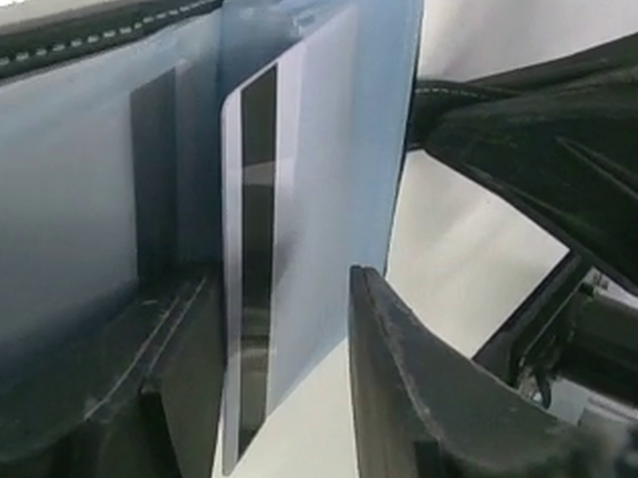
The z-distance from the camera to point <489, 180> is 22.8 cm.
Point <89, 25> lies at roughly 11.6 cm from the camera.
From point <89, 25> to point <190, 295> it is 4.4 cm.
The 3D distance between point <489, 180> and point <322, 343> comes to 7.1 cm.
